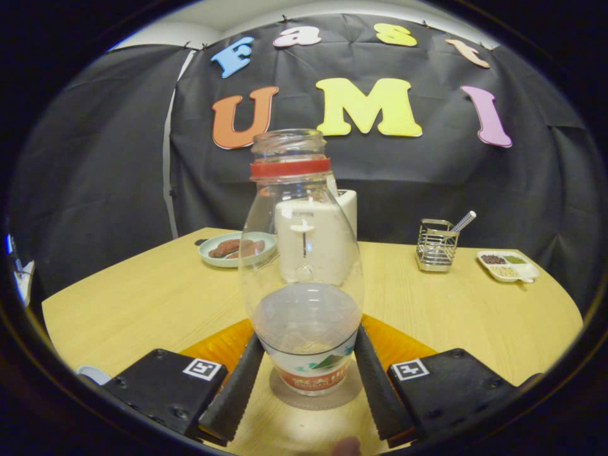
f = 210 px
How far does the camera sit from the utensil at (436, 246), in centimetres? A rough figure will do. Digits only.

35

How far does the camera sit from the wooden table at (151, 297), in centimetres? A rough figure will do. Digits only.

30

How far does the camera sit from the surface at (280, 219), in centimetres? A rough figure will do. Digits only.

8

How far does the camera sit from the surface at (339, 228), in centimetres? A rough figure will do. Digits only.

9

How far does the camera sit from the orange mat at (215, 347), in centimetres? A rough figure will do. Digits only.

9

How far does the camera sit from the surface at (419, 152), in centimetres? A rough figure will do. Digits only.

52

